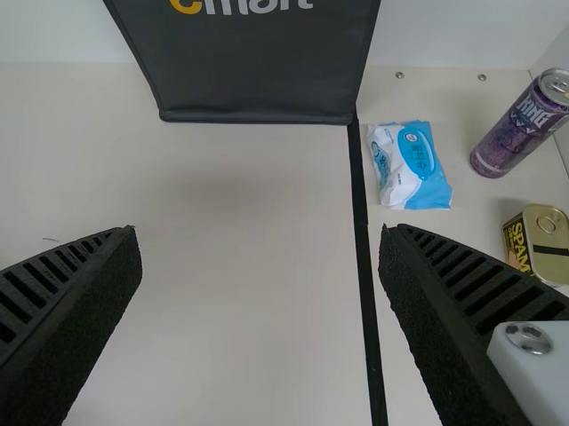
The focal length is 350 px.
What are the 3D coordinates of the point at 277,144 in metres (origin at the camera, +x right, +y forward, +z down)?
(-0.011, 0.520, -0.102)

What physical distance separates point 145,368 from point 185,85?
1.186 feet

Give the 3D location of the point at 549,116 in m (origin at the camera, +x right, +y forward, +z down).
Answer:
(0.293, 0.382, -0.106)

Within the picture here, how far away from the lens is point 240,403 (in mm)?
378

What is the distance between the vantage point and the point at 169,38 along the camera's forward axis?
40.7 cm

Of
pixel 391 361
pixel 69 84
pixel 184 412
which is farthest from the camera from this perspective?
pixel 69 84

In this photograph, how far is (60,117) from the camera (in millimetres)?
537

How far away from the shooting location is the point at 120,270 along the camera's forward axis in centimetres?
10.0

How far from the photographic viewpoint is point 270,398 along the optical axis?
15.00 inches

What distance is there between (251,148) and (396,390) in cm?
36.4

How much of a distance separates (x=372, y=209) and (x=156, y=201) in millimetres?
297

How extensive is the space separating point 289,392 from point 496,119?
0.509m

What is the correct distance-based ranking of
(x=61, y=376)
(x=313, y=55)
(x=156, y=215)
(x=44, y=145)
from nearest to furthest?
(x=61, y=376)
(x=313, y=55)
(x=156, y=215)
(x=44, y=145)

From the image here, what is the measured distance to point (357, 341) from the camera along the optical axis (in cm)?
40.7

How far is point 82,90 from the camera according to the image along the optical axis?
0.560m

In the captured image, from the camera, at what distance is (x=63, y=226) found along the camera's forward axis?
462 mm

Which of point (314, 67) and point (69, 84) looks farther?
point (69, 84)

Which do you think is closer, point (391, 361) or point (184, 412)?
point (184, 412)

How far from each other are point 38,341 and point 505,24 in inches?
26.30

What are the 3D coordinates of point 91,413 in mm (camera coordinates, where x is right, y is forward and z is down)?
(-209, 372, 217)

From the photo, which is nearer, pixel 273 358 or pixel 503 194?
pixel 273 358

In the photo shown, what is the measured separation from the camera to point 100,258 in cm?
9.2

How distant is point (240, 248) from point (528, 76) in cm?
56.5
